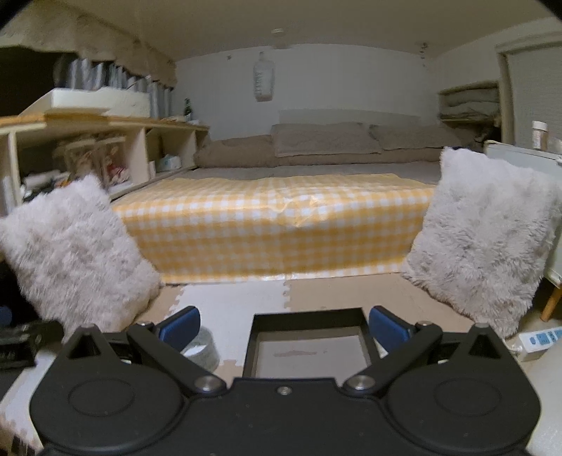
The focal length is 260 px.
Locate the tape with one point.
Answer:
(204, 348)

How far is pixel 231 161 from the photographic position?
1633mm

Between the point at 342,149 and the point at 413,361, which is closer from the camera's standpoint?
the point at 413,361

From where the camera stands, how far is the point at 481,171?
45.6cm

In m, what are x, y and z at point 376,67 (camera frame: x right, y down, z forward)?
(0.734, -1.452, 1.714)

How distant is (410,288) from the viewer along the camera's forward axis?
0.61m

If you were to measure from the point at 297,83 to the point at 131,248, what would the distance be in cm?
180.8

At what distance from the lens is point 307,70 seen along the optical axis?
1.74 m

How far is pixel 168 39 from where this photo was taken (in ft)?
4.08

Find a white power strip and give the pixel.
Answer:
[537, 342]

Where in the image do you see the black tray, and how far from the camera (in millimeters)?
(308, 346), 464 millimeters

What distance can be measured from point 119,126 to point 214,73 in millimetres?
1321

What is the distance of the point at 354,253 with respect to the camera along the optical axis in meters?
0.68

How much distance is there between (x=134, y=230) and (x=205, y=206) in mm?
227

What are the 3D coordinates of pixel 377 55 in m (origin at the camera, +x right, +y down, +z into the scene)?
(0.743, -1.558, 1.666)

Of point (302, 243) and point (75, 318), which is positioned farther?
point (302, 243)

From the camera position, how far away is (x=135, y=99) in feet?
2.76

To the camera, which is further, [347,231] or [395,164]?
[395,164]

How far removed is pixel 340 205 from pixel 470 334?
0.57 metres

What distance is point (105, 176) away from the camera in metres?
0.82
